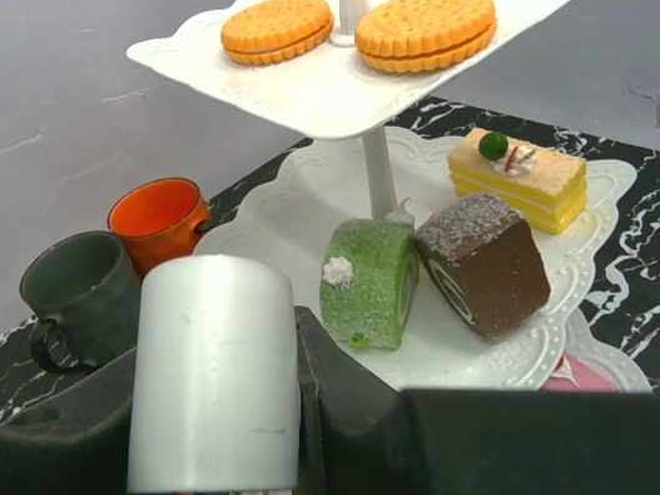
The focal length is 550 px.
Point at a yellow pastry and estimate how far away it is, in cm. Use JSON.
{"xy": [532, 174], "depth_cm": 26.9}
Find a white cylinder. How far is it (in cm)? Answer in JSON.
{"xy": [216, 385], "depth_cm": 8.7}
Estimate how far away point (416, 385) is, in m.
0.228
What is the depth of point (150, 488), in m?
0.075
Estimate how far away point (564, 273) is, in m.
0.249
